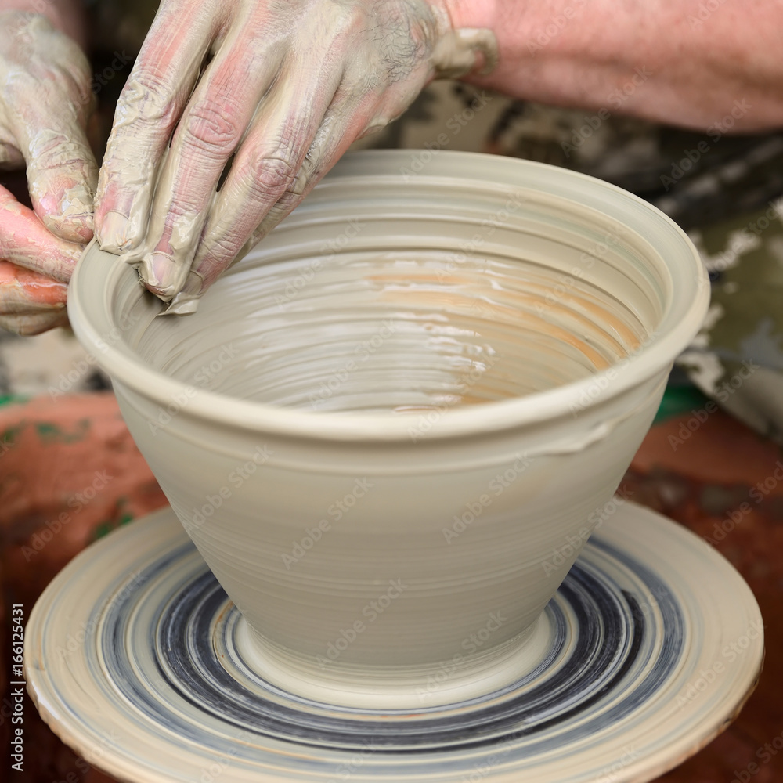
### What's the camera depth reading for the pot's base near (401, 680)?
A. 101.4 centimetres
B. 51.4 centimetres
B

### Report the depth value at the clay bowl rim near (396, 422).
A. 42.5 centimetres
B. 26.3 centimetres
A

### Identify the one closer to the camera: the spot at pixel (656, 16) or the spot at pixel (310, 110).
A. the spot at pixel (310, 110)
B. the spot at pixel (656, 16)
A

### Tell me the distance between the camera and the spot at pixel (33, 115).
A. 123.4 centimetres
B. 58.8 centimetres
B

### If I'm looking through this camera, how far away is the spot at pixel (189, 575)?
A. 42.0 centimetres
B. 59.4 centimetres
B

